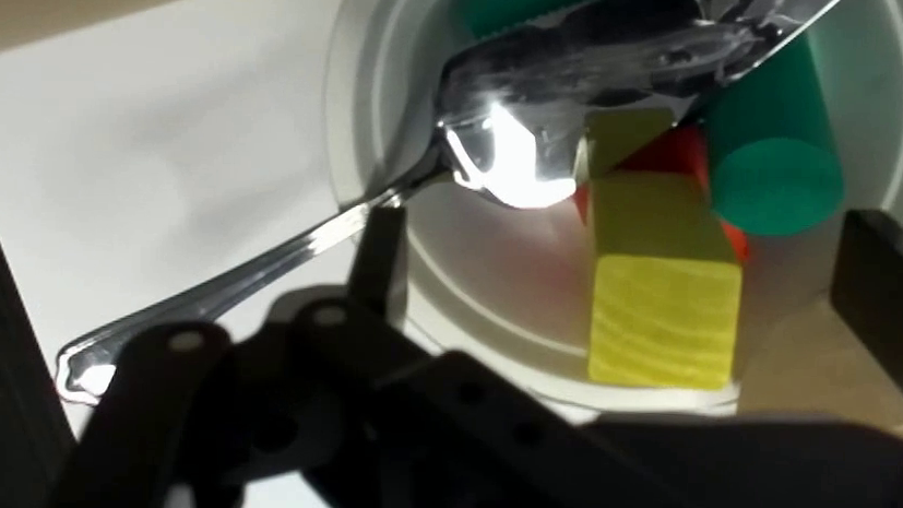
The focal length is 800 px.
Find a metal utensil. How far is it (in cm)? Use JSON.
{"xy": [648, 47], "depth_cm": 19.4}
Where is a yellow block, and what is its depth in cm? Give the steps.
Location: (666, 282)
Edge pixels: (594, 280), (740, 280)
Size in pixels = 740 − 594 = 146 px
Physical size ≈ 2.9 cm
Depth = focal length × physical size ÷ size in pixels = 800 × 2.9 ÷ 146 = 15.9 cm
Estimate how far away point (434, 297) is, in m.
0.22
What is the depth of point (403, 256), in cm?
14.8
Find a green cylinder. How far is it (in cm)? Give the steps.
Location: (773, 160)
Edge pixels: (749, 74), (788, 233)
Size in pixels = √((788 − 749)² + (233 − 74)²) = 164 px
Physical size ≈ 4.0 cm
Depth = focal length × physical size ÷ size in pixels = 800 × 4.0 ÷ 164 = 19.5 cm
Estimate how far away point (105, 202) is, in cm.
28.5
